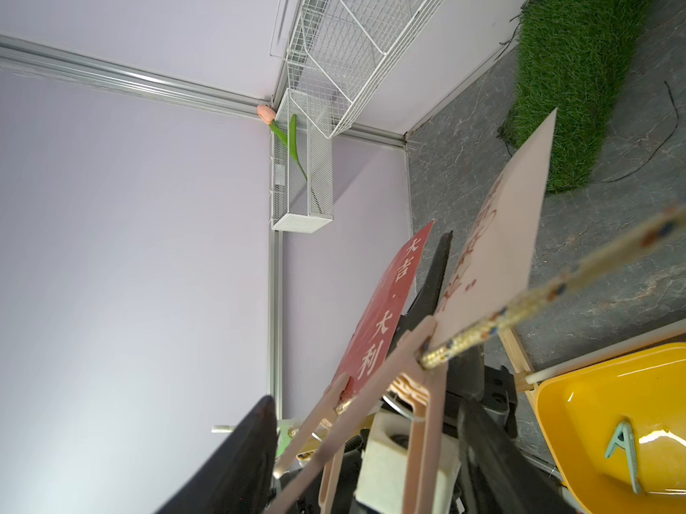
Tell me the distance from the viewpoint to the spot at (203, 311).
Around 26.1 inches
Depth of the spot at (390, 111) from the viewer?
Around 29.4 inches
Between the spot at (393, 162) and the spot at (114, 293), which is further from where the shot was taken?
The spot at (393, 162)
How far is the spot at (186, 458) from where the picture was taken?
Around 24.4 inches
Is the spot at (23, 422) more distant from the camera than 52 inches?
No
